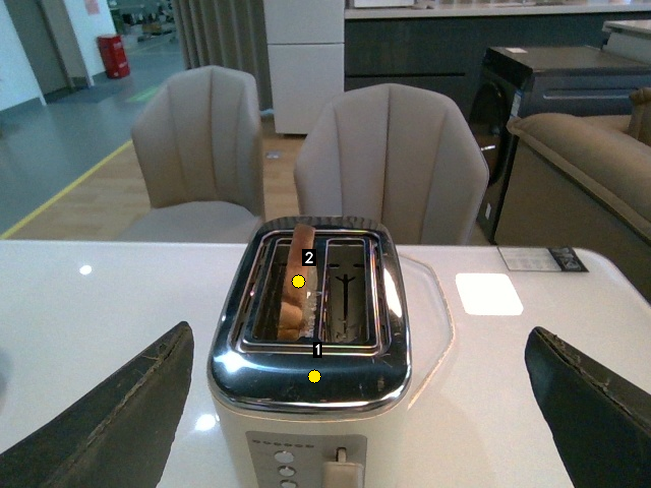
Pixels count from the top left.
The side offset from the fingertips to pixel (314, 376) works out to 1.6 centimetres to the left.
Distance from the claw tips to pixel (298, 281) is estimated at 23.2 centimetres.
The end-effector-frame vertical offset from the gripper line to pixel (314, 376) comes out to 14.6 centimetres down.
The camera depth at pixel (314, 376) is 27.8 centimetres.
